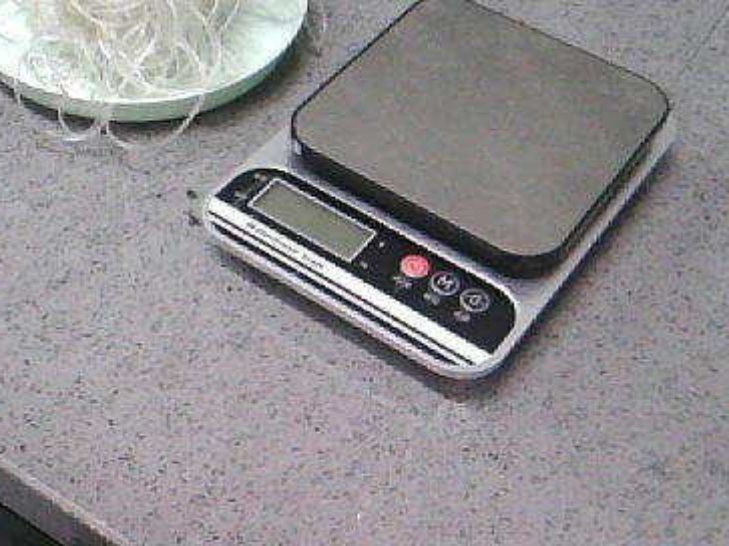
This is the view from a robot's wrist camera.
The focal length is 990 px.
The camera is separated from the scale near (432, 195) by forty-two centimetres.
The z-distance from the camera to the plate near (262, 31) is fifty-two centimetres.
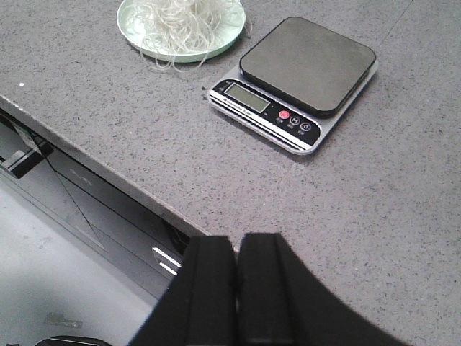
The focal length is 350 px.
The camera is separated from the scale near (292, 86) by forty-two centimetres.
The z-distance from the camera to the plate near (229, 29) is fifty-two centimetres.
